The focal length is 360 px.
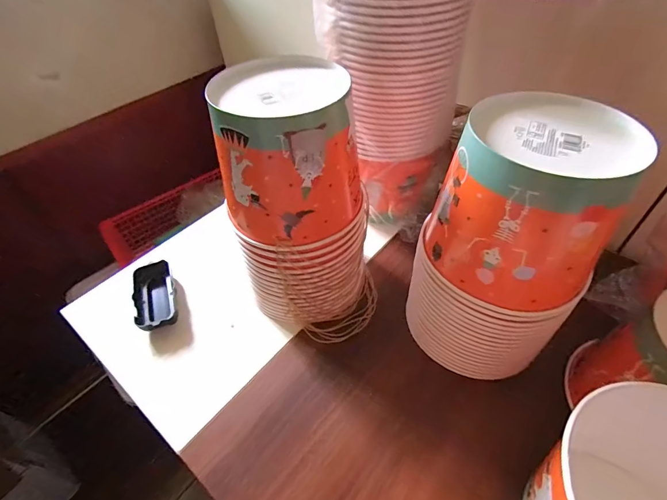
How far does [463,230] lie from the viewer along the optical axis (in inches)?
12.29

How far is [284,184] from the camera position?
1.081 feet

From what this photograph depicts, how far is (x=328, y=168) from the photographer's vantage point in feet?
1.109

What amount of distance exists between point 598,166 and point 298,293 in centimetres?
31.0

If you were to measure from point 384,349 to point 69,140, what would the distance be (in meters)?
0.782

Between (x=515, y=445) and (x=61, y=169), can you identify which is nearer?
(x=515, y=445)

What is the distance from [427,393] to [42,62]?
40.31 inches

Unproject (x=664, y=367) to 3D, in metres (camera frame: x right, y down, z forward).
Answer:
(0.272, 0.097, 0.299)

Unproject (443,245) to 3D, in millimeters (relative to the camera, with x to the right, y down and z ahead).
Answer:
(103, -4, 342)

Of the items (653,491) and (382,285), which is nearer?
(653,491)

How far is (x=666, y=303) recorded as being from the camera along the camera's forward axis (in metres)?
0.327

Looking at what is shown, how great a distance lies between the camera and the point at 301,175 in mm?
327

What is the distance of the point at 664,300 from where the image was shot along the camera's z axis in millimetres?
328

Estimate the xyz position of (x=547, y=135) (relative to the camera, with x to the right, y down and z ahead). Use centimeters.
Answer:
(17.3, -9.2, 29.4)

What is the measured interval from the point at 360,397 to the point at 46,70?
0.972m

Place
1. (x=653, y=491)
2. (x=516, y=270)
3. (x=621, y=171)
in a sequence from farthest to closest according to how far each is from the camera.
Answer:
(x=653, y=491), (x=516, y=270), (x=621, y=171)

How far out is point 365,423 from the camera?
39.7cm

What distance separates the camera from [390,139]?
47.7 centimetres

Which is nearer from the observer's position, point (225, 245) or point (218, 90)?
point (218, 90)

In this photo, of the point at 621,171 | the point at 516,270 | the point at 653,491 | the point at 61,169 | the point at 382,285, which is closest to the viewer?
the point at 621,171

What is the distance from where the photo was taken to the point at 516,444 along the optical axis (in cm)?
36.3

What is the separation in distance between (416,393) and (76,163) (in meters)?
0.850

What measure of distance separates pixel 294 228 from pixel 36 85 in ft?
2.806
